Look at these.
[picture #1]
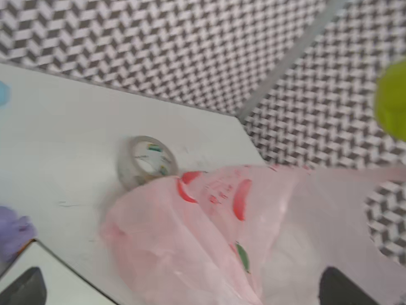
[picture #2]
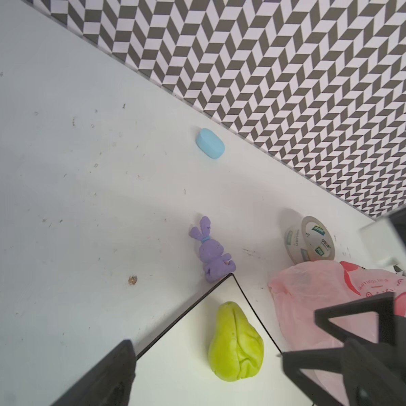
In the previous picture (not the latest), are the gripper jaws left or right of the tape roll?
Right
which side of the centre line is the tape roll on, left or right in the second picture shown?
Right
